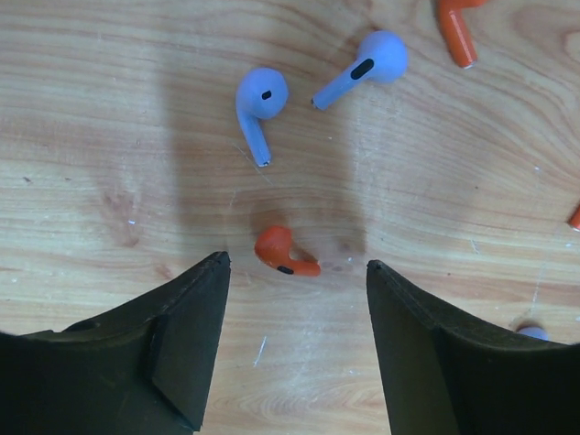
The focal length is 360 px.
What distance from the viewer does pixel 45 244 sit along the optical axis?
14.5 cm

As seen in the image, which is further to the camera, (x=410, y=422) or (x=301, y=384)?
(x=301, y=384)

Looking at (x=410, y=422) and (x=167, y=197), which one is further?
(x=167, y=197)

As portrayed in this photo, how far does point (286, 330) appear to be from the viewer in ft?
0.582

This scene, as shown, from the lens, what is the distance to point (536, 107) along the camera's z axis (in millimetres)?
132

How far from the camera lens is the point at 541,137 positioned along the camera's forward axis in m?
0.137

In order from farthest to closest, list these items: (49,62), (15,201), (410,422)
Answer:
(15,201), (49,62), (410,422)

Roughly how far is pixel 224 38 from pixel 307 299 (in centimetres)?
11.4

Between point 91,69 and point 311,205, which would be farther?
point 311,205

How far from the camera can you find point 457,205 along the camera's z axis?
0.491 ft

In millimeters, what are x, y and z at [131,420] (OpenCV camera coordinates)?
(-32, 41, 71)

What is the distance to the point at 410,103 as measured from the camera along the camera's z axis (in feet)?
0.419

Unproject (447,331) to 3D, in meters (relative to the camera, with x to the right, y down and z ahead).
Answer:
(0.032, 0.023, 0.072)

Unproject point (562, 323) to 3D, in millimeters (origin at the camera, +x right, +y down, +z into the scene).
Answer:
(150, 58, 191)

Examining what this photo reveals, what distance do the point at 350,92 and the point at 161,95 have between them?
0.064 metres

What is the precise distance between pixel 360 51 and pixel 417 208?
0.069 metres

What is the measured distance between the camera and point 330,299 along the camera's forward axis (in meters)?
0.169

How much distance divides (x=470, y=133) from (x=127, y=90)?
12.4 centimetres

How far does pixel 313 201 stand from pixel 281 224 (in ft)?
0.054

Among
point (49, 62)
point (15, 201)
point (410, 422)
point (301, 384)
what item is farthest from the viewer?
point (301, 384)

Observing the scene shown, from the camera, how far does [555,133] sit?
13.7cm

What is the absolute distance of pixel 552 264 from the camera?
0.170m

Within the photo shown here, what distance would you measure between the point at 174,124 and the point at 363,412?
0.197 metres
